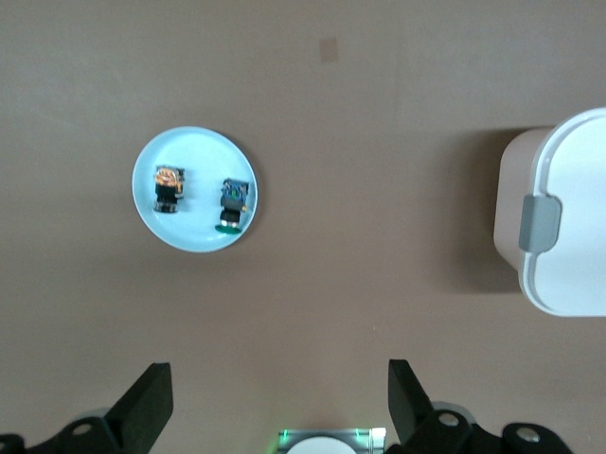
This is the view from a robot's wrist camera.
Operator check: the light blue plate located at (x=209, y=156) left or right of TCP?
Looks like left.

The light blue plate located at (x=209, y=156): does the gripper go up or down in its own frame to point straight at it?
It's up.

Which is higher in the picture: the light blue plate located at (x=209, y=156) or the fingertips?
In the picture, the light blue plate located at (x=209, y=156) appears higher than the fingertips.

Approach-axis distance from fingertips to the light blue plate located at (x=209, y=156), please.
About 39.3 cm.

